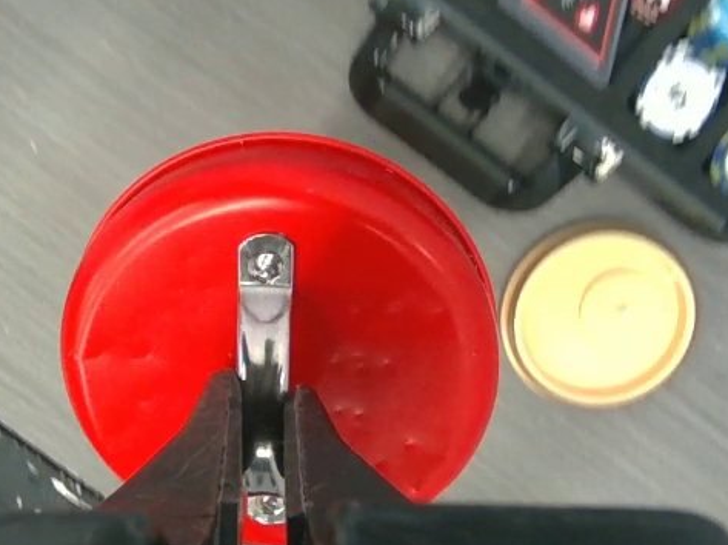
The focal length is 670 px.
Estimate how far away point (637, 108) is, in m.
0.341
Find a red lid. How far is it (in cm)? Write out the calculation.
Position in the image: (396, 322)
Opposite edges: (70, 293), (495, 328)
Size in pixels = √((495 − 70)² + (328 − 293)²) = 426 px
True size ≈ 9.7 cm
Distance = focal length × true size / size in pixels = 670 × 9.7 / 426 = 15.3 cm
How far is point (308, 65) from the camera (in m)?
0.399
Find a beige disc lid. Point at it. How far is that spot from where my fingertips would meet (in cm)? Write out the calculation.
Where the fingertips would meet: pixel (267, 395), depth ≈ 14.9 cm
Beige disc lid: pixel (599, 305), depth ≈ 39.9 cm
Ahead = object depth − fingertip depth = 39.9 − 14.9 = 25.0 cm
Right of the fingertips ≈ 19.4 cm
Down from the fingertips ≈ -2.3 cm
Straight-line distance = √(ahead² + right² + down²) = √(25.0² + 19.4² + (-2.3)²) = 31.7 cm
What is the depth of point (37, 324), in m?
0.448
